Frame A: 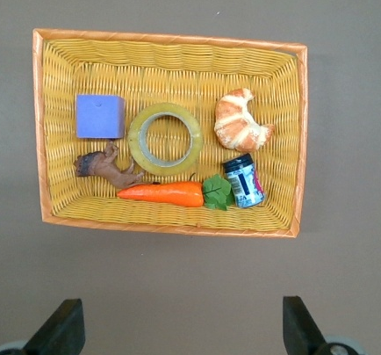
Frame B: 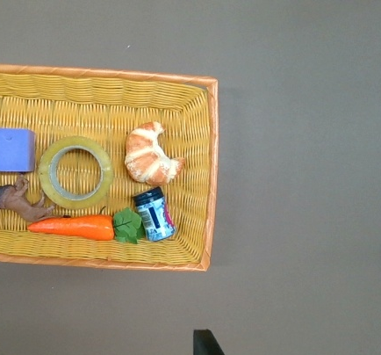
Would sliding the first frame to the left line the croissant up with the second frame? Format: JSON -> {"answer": "yes"}
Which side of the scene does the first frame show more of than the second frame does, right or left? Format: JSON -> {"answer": "left"}
